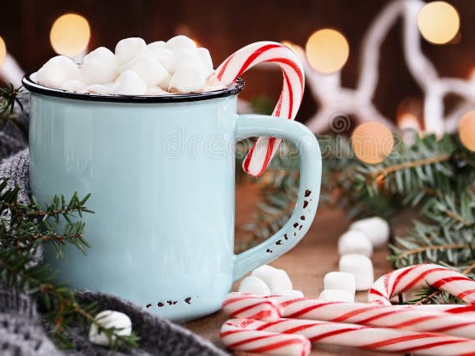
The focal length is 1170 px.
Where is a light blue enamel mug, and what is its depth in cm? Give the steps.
Position in the image: (160, 191)
Edges: (31, 139), (294, 246)
Size in the image = √((294 − 31)² + (246 − 139)²) = 284 px
Actual size ≈ 11.2 cm
Depth = focal length × actual size / size in the image = 1170 × 11.2 / 284 = 46.1 cm
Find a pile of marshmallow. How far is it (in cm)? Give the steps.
Position in the image: (135, 69)
Edges: (31, 74), (211, 66)
Size in the image = √((211 − 31)² + (74 − 66)²) = 180 px
Actual size ≈ 7.2 cm
Depth = focal length × actual size / size in the image = 1170 × 7.2 / 180 = 46.8 cm
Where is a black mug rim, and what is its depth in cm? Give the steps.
Position in the image: (132, 98)
Edges: (26, 89), (238, 93)
Size in the image = √((238 − 26)² + (93 − 89)²) = 212 px
Actual size ≈ 8.4 cm
Depth = focal length × actual size / size in the image = 1170 × 8.4 / 212 = 46.4 cm
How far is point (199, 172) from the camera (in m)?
0.467
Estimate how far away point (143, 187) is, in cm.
45.8
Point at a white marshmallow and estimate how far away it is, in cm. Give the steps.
Position in the image: (146, 69)
Edges: (125, 63), (168, 77)
Size in the image = √((168 − 125)² + (77 − 63)²) = 45 px
Actual size ≈ 1.8 cm
Depth = focal length × actual size / size in the image = 1170 × 1.8 / 45 = 46.8 cm
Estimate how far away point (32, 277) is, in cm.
43.4
